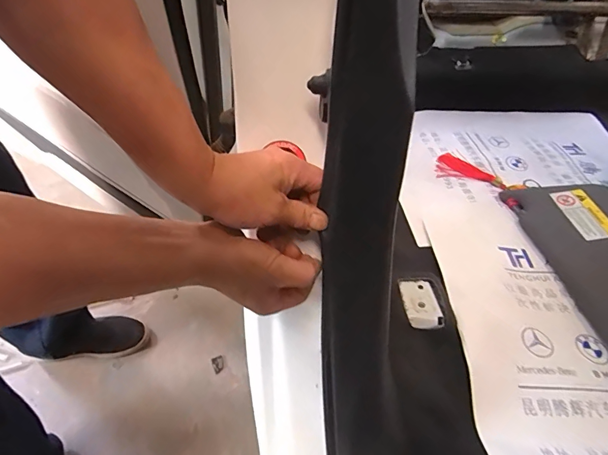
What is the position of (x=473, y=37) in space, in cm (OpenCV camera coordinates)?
(44.5, -50.0, 107.0)

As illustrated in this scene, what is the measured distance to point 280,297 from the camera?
38.4 centimetres

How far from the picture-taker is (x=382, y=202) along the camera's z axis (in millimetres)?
341

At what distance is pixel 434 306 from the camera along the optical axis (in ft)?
1.91

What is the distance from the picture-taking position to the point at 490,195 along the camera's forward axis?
81.0 cm

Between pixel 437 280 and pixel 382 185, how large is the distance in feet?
1.12

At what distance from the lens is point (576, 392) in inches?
20.82

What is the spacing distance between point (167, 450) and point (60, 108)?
71.2 cm

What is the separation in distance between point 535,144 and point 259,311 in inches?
33.65

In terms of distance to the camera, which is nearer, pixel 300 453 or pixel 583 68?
pixel 300 453

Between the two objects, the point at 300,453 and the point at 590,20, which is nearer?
the point at 300,453

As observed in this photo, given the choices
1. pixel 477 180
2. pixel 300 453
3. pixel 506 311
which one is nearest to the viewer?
pixel 300 453

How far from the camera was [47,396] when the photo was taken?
938 mm

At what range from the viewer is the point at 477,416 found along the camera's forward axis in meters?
0.50

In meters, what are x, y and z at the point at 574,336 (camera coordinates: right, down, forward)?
(0.392, 0.159, 0.591)

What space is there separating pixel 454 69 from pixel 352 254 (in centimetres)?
80.4

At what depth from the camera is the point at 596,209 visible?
0.73 m

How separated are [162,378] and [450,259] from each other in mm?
723

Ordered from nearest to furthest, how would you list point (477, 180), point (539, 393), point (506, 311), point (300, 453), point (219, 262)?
point (219, 262), point (300, 453), point (539, 393), point (506, 311), point (477, 180)

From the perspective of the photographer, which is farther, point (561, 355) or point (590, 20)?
point (590, 20)

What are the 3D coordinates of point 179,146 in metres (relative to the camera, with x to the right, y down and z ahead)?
(-0.094, -0.061, 0.307)

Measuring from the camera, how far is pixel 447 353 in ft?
1.79

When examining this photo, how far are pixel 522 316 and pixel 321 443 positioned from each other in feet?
1.17
